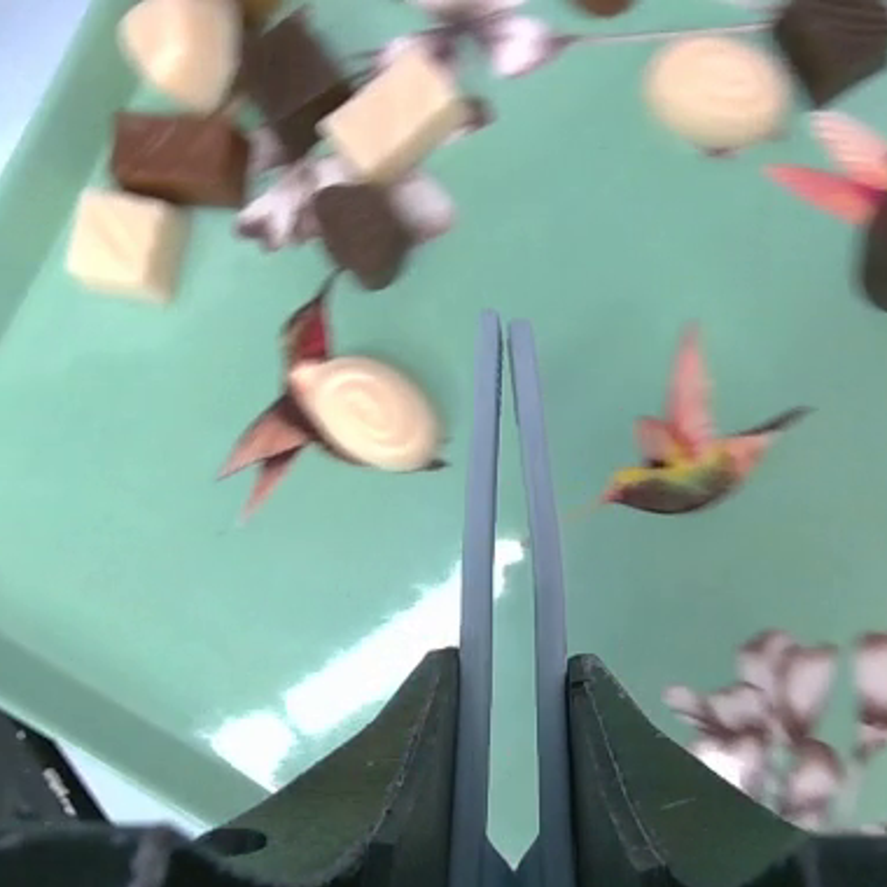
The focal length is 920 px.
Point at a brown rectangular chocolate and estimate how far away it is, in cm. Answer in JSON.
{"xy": [187, 157], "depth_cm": 23.9}
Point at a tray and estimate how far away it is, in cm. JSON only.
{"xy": [52, 549], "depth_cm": 25.9}
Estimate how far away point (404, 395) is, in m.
0.242
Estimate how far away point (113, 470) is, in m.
0.258
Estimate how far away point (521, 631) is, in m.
0.253
